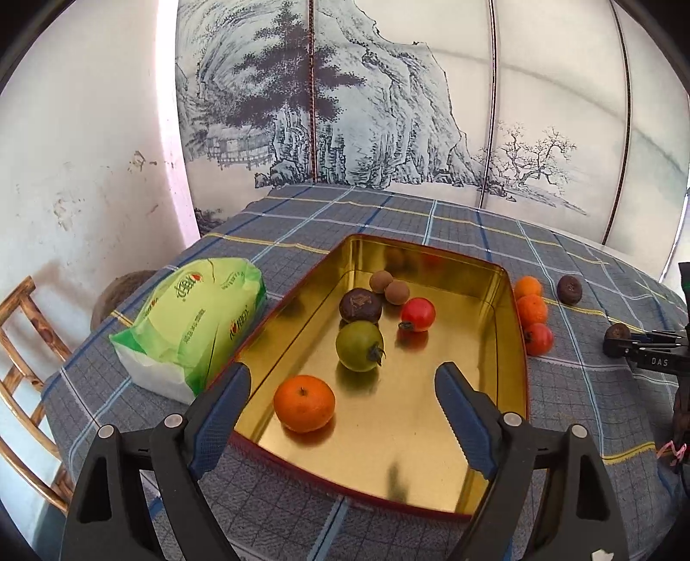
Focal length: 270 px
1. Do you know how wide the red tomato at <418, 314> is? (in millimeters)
About 30 millimeters, judging by the image.
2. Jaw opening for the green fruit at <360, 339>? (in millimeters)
34 millimeters, roughly.
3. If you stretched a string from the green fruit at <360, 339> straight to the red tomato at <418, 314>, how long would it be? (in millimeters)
My estimate is 65 millimeters.
